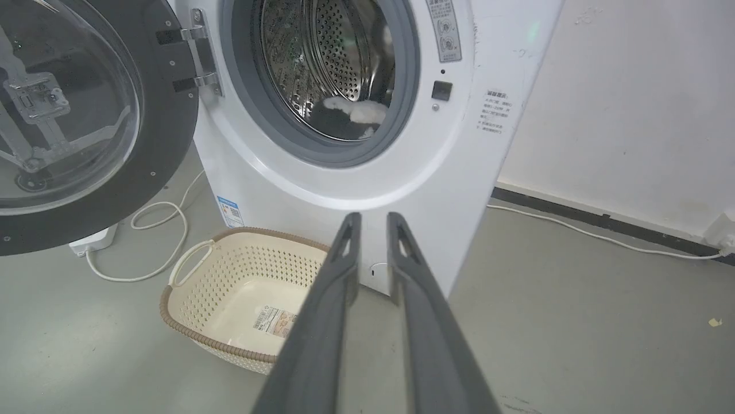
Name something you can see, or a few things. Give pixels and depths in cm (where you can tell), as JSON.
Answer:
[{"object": "white cable", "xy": [166, 216]}, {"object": "door", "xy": [161, 114], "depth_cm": 45.6}]

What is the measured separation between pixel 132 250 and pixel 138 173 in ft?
1.418

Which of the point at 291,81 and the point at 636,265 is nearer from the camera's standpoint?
the point at 291,81

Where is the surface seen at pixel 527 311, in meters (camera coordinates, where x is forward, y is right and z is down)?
(0.655, 0.384, 0.254)

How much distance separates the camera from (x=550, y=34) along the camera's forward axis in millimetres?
267

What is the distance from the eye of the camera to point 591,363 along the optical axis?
1.850ft

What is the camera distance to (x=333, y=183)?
533 millimetres

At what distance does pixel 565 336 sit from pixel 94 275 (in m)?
1.150

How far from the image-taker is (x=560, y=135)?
0.787 m

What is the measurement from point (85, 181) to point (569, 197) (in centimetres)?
114.0

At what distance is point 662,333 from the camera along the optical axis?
0.609m

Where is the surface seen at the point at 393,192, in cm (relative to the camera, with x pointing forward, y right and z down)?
(47.8, 4.7, -2.0)

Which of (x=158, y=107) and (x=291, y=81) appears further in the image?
(x=291, y=81)

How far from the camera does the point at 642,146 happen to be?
0.713m

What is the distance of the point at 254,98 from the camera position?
51.7 centimetres

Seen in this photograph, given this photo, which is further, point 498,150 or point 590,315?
point 590,315

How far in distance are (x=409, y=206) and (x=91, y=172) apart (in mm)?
464

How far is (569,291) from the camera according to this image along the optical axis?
699 mm
